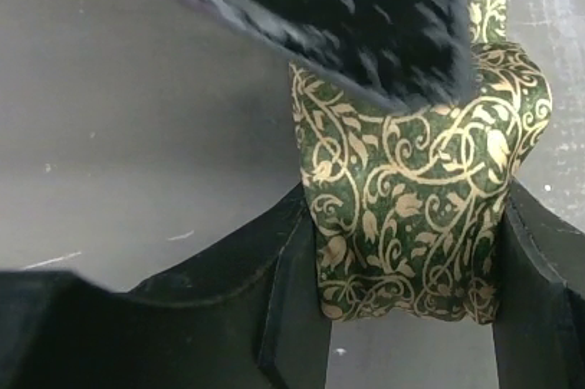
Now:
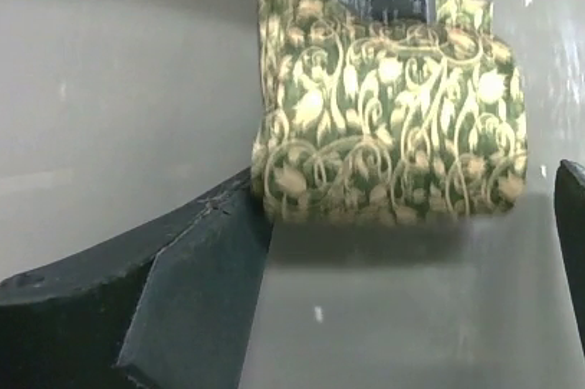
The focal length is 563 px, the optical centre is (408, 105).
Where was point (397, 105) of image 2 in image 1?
moved
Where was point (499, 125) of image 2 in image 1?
moved
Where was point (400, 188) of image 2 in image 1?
moved
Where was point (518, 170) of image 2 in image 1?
moved
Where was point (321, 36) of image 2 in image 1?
moved
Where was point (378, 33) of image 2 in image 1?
moved
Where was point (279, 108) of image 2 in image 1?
moved
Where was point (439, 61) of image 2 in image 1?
moved
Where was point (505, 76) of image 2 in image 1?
moved
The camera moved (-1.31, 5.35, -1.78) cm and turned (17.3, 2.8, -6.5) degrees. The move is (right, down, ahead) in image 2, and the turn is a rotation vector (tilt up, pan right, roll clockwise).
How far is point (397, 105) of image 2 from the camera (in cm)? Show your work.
In image 1: it moved, so can't triangulate
Estimated depth ≈ 12.6 cm
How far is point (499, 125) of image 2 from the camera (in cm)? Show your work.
In image 1: it moved, so can't triangulate
Estimated depth ≈ 12.6 cm
